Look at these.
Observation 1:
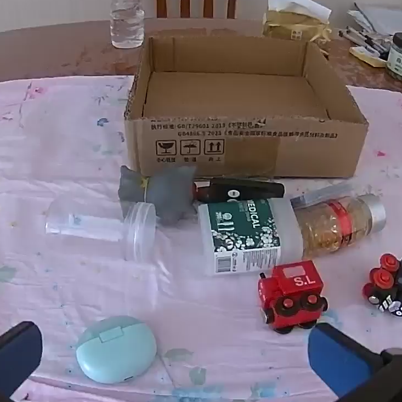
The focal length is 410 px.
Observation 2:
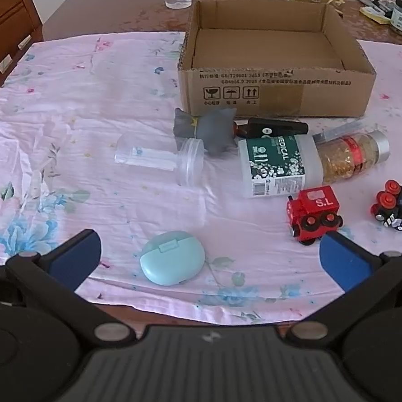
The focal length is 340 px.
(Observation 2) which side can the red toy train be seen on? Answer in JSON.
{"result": "right"}
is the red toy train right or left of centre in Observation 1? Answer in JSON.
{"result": "right"}
